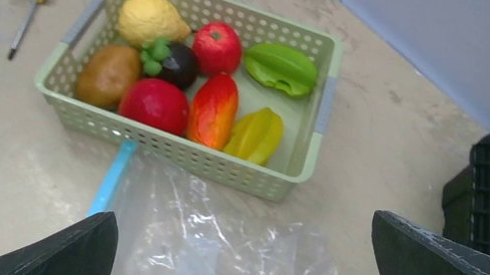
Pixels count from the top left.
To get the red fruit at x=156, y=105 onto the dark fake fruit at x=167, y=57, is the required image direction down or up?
up

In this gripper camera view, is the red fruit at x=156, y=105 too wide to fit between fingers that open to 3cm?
yes

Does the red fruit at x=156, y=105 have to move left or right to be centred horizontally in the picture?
right

